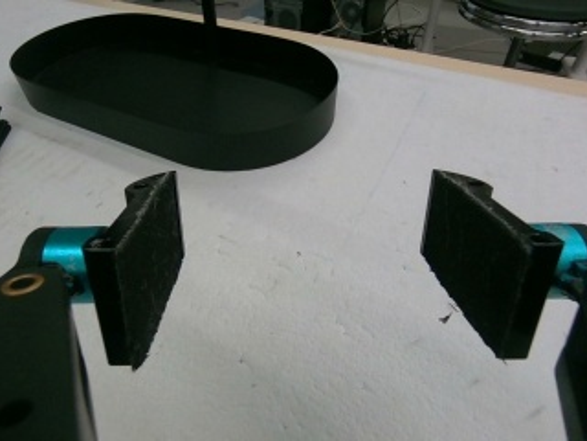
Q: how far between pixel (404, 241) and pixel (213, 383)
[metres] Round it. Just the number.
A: 0.12
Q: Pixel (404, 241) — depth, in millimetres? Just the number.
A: 224
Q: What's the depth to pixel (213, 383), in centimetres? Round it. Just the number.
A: 17
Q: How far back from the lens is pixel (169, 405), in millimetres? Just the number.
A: 159
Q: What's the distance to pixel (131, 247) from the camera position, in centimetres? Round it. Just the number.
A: 8
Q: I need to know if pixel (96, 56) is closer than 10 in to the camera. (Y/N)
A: N
